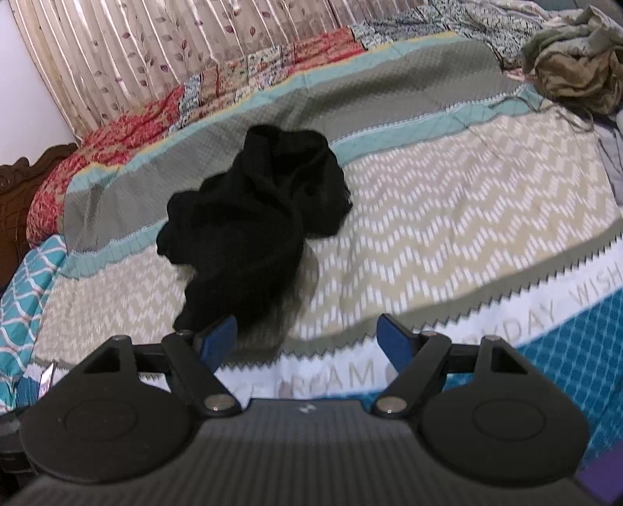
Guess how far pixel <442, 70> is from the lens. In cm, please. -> 48.6 centimetres.
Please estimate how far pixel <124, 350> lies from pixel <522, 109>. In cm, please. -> 56.0 centimetres.
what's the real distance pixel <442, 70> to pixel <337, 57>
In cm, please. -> 28.4 centimetres.
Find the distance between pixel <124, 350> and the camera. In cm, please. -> 7.4 centimetres.
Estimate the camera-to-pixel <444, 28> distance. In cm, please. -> 61.0 centimetres.
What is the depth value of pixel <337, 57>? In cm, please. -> 63.6 centimetres.
